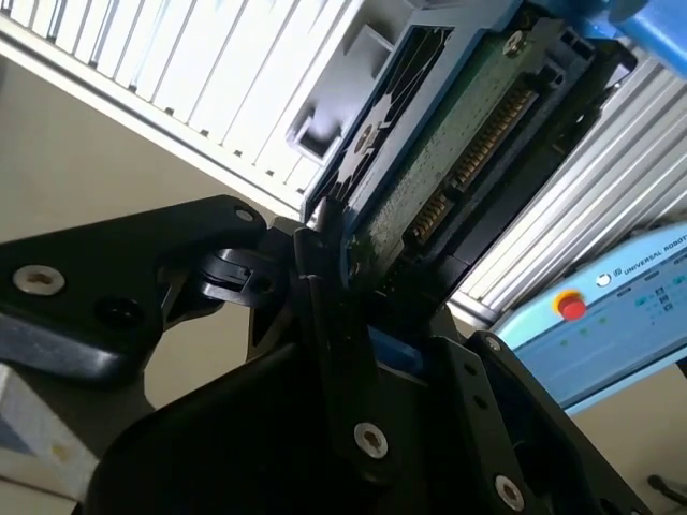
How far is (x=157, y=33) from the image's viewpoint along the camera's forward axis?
41.0cm

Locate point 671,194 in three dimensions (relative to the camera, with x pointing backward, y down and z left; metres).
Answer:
(-0.483, -0.070, -0.379)

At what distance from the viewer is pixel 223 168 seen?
0.477m

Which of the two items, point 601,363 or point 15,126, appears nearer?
point 601,363

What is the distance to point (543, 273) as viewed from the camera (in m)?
0.539

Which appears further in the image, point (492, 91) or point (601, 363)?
point (601, 363)

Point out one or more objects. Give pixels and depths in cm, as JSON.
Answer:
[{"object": "light-blue pendant", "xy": [633, 311], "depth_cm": 53.8}, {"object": "red button", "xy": [569, 307], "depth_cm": 50.4}]

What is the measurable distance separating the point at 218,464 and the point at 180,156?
46.1cm

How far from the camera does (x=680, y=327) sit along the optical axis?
1.807 ft

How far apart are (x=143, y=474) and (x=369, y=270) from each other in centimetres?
7.5

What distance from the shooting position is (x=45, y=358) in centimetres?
6.3

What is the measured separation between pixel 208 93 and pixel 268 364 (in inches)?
16.59

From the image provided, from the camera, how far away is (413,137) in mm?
123

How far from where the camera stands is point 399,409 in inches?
3.45

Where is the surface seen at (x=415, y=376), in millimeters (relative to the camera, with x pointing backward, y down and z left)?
(-104, 30, -18)

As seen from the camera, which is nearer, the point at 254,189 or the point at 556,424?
the point at 556,424

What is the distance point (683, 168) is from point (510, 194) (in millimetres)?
508

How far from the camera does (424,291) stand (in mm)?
112
